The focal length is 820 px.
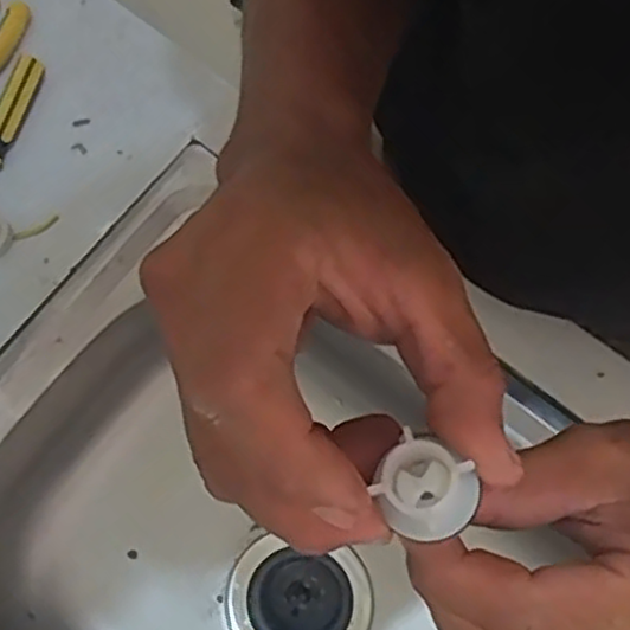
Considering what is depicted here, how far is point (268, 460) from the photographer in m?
0.171

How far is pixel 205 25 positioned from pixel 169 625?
28.92 inches

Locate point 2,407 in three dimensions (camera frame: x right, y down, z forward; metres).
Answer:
(-0.206, 0.061, 0.528)

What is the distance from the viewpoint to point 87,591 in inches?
23.41

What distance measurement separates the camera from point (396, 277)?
0.216m

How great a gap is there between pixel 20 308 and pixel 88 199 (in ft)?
0.292

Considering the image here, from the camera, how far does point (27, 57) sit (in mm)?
581

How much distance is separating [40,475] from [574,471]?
1.456 feet

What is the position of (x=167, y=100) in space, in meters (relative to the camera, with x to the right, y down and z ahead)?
(-0.106, -0.155, 0.591)

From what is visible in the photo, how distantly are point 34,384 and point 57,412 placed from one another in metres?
0.054

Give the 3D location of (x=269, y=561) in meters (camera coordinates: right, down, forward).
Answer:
(-0.036, 0.193, 0.627)

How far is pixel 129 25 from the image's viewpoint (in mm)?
611

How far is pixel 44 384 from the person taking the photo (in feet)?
1.765

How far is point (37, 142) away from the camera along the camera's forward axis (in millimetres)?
574

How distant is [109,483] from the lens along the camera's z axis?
604mm

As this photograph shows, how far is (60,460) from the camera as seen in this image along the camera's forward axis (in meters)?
0.589

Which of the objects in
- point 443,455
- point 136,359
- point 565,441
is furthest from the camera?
point 136,359

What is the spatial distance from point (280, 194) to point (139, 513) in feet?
1.517

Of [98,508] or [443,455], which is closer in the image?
[443,455]

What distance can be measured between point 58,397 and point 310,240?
0.433m

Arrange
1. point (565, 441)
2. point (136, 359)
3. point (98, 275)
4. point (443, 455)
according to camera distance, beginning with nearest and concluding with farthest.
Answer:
point (443, 455), point (565, 441), point (98, 275), point (136, 359)
